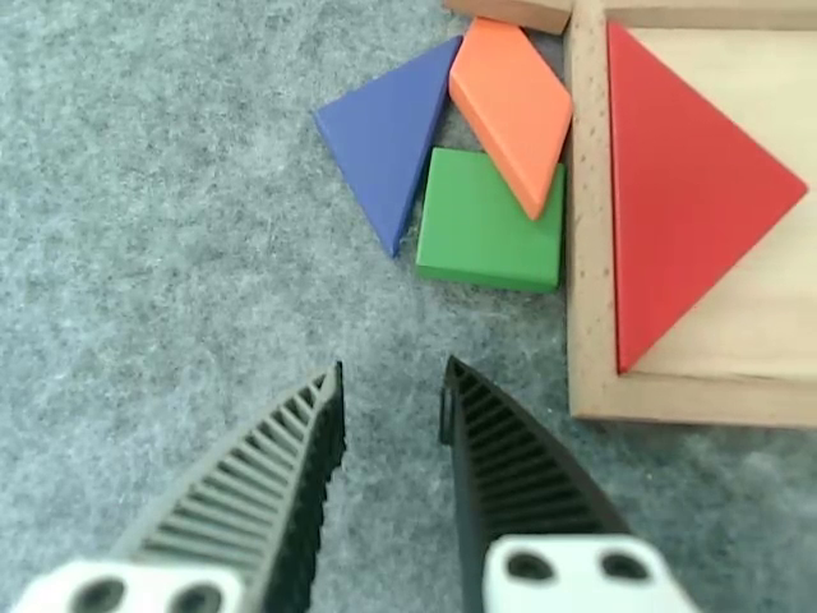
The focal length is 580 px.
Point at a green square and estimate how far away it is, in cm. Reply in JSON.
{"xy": [492, 230], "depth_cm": 14.0}
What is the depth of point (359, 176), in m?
0.15
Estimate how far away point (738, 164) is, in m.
0.14
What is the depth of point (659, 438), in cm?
13.7
